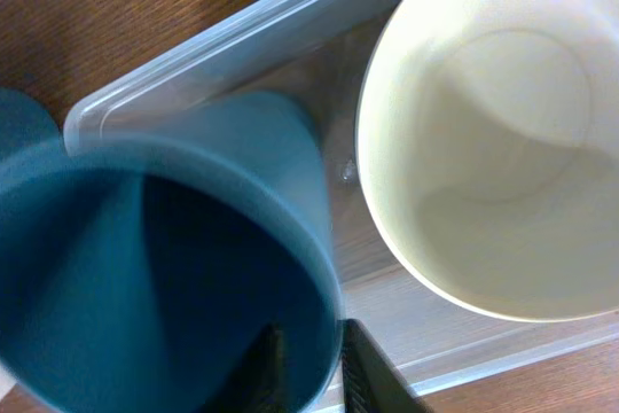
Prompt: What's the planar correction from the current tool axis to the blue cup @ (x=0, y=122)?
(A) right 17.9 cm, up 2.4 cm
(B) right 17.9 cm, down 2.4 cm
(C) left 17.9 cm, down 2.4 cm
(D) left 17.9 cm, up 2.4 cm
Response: D

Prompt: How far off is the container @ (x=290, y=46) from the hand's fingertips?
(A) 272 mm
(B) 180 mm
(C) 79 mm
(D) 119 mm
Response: B

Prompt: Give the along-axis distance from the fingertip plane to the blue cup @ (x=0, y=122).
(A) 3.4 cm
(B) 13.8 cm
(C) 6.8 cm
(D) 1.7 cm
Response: B

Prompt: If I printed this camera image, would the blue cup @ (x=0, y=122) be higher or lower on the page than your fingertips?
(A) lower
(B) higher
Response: B

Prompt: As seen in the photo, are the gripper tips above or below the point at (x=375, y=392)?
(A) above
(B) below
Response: A

